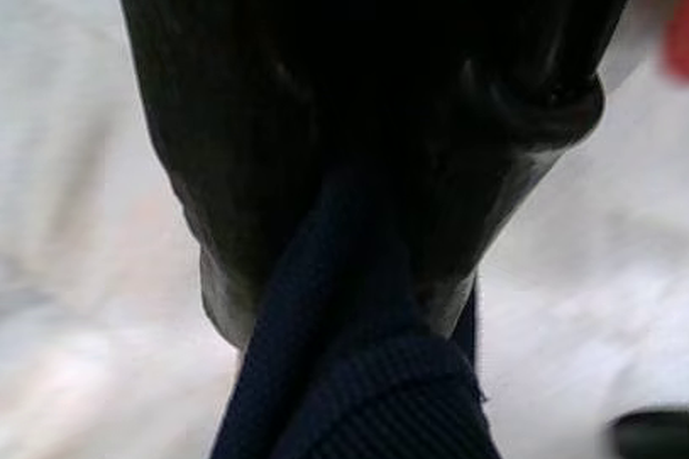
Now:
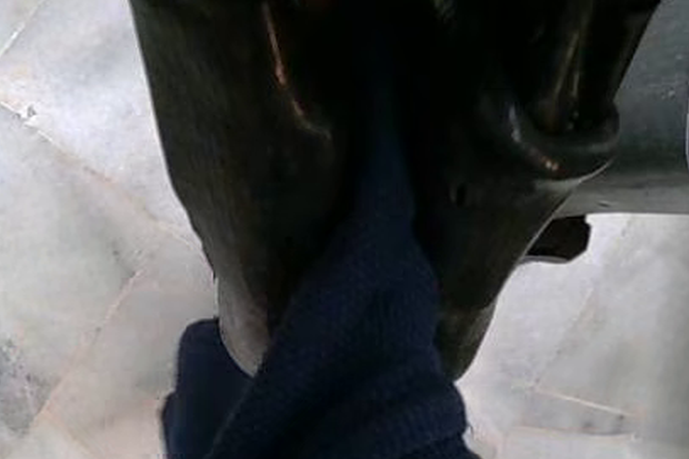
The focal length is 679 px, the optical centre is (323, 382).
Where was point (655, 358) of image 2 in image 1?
out of view
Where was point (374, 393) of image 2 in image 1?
on the gripper
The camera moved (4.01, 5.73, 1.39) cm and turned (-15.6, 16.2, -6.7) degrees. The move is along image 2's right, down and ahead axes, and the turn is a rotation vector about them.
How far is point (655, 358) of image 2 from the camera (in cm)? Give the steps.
Same point in image 1: out of view, so can't triangulate
Depth ~ 81.0 cm
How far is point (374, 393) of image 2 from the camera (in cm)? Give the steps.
Same point in image 1: it moves with the camera, so can't triangulate
Depth ~ 5.9 cm
